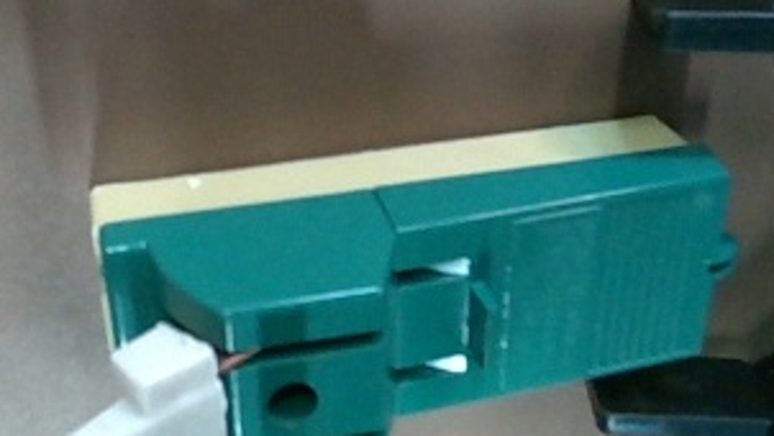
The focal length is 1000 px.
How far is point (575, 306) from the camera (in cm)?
18.9
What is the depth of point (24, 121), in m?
0.185
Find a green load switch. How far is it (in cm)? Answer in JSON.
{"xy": [365, 288], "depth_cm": 16.1}
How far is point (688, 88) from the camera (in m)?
0.207
